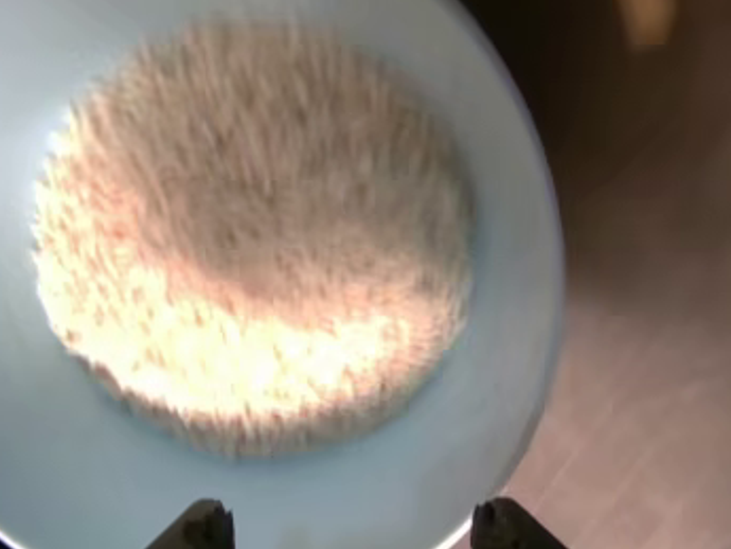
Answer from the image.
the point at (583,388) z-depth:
14.6 centimetres
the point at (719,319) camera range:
13.8 centimetres
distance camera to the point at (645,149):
13.3 centimetres
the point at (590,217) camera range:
13.8 centimetres
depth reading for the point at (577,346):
14.4 centimetres
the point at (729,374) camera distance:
14.0 centimetres
